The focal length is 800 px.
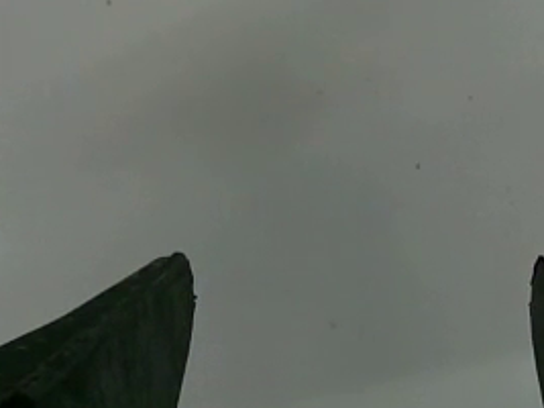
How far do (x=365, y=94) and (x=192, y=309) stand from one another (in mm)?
120

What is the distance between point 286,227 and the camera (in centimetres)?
28.6

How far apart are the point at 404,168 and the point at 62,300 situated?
16.1 cm

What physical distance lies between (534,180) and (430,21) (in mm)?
59

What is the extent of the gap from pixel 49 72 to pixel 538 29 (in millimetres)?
174

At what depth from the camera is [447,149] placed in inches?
9.84

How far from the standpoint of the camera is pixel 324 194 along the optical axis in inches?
10.81

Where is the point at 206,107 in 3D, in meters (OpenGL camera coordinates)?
(-0.022, 0.033, -0.279)

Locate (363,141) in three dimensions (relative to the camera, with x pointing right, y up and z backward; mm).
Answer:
(30, 20, -261)

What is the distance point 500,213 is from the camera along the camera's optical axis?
25.1cm

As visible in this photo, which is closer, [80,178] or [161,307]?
[161,307]

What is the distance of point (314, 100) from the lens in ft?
0.86

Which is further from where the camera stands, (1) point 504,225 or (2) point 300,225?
(2) point 300,225

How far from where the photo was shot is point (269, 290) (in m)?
0.30

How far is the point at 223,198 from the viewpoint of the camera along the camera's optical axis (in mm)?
292

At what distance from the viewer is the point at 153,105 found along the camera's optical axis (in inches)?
11.34

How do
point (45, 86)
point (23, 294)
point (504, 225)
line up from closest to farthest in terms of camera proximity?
point (504, 225) < point (45, 86) < point (23, 294)

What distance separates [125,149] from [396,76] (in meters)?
0.11

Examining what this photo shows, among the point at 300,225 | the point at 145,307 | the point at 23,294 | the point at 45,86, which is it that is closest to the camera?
the point at 145,307

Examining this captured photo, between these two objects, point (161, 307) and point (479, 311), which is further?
point (479, 311)

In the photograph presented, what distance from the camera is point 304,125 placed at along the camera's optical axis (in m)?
0.27

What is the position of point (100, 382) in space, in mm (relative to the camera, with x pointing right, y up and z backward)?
(-22, -23, -107)

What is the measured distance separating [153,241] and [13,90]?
75mm
